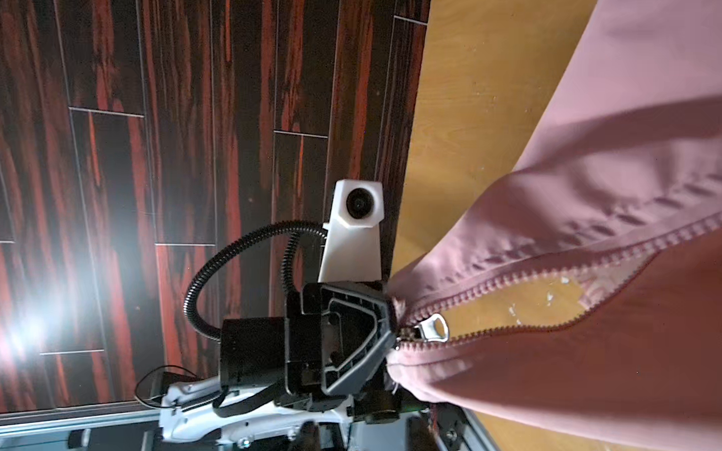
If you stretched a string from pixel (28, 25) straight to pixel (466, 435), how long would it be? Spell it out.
eighty-eight centimetres
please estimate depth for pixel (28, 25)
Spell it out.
fifty-four centimetres
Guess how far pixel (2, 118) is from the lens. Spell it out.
fifty-five centimetres
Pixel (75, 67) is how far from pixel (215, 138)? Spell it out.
twenty-three centimetres
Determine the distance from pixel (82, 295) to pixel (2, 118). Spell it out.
thirty-one centimetres
